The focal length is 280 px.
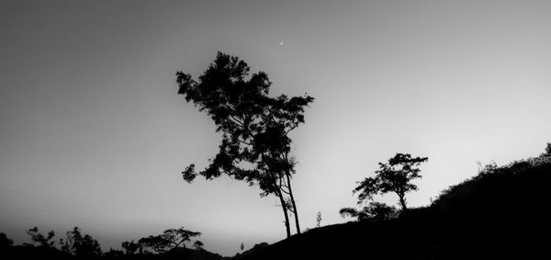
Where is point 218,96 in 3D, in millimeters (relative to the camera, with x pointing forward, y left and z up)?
(24359, 4977, 2947)

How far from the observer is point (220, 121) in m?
24.6

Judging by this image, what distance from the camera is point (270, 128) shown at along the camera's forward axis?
23.8m

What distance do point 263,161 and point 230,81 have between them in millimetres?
7513

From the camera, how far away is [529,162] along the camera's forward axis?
20.4 metres

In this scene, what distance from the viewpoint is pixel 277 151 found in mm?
24391

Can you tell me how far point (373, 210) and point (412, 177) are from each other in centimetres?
848

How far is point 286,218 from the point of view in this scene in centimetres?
2366

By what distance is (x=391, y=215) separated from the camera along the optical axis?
45.8m

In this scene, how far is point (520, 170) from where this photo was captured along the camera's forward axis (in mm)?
16688

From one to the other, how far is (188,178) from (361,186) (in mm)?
30844

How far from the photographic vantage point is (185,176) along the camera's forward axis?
23.9 m

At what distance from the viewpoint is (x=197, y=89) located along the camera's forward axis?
24234mm

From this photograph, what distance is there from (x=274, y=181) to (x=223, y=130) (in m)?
6.39

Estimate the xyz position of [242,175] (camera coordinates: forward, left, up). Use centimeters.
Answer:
(2448, 284, -392)

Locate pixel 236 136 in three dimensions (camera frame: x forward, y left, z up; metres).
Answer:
(24.80, 3.45, -0.57)

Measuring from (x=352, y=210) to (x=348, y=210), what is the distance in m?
0.63
